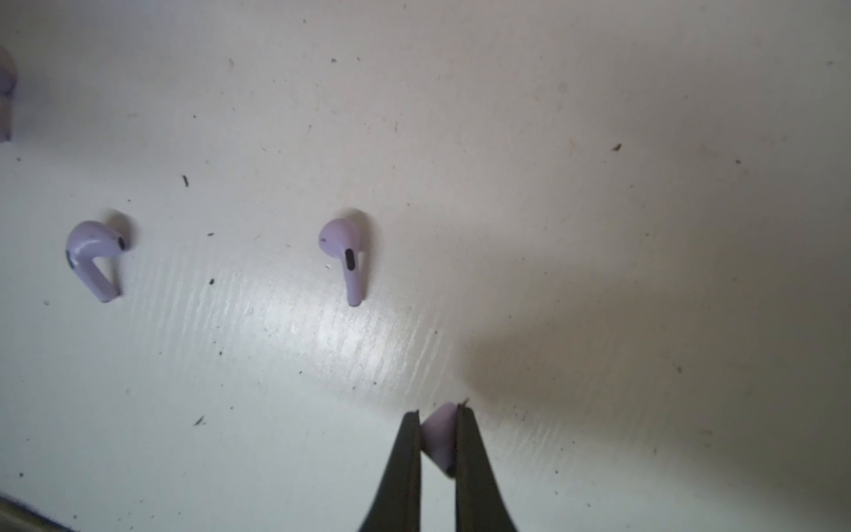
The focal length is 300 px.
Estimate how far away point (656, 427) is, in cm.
12.1
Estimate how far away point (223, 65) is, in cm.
11.9
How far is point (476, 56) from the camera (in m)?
0.113
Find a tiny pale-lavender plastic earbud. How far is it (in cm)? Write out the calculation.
Position in the image: (93, 239)
Opposite edges: (88, 288), (100, 223)
Apparent span = √((100 − 88)² + (288 − 223)²) = 66 px
Real span ≈ 2.6 cm
Distance = focal length × real span / apparent span = 300 × 2.6 / 66 = 11.8 cm
